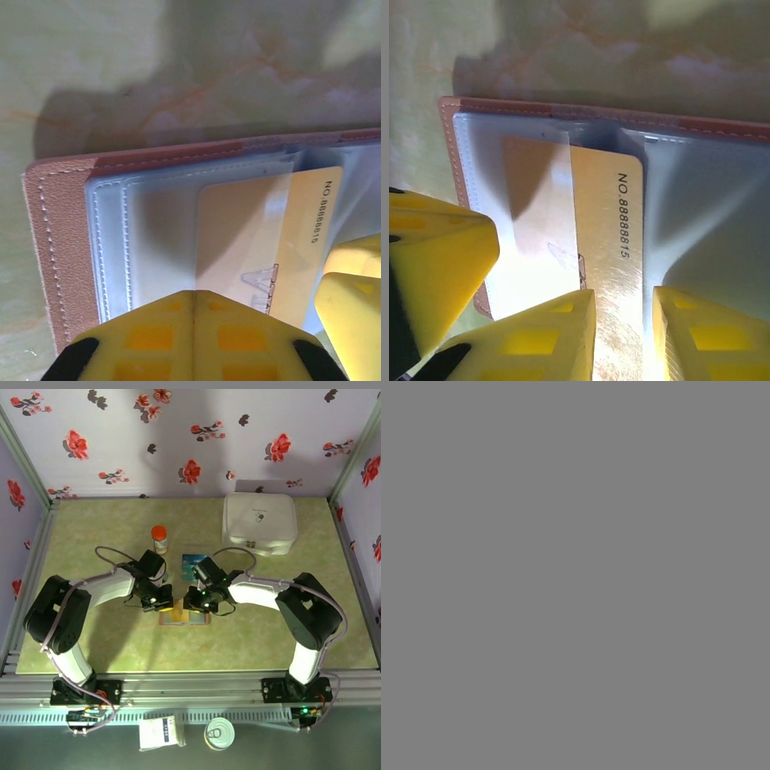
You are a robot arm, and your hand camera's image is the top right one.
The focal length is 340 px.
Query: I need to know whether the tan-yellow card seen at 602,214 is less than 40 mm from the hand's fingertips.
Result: yes
